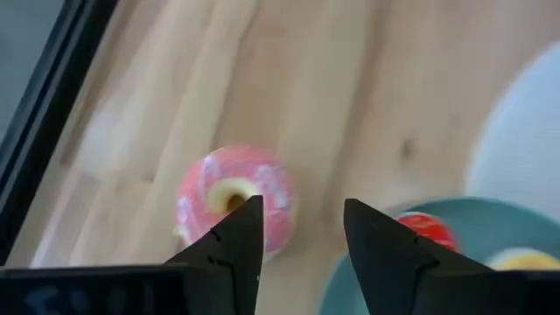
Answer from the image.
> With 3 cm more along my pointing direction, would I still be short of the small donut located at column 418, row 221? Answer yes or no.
Yes.
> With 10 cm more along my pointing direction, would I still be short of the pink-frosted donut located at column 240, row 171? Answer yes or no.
No.
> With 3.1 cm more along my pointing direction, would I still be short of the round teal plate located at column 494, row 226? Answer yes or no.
Yes.
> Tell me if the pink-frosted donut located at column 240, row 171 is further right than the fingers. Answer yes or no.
No.
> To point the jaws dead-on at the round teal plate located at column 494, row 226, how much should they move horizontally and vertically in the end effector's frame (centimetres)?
Move the gripper 13.1 cm right and 5.0 cm down.
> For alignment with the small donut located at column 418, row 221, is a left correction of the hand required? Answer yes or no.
No.
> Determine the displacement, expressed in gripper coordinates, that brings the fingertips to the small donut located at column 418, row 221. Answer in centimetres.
The fingertips will meet the small donut located at column 418, row 221 after a gripper-frame move of 7.5 cm right, 4.2 cm down and 5.7 cm forward.
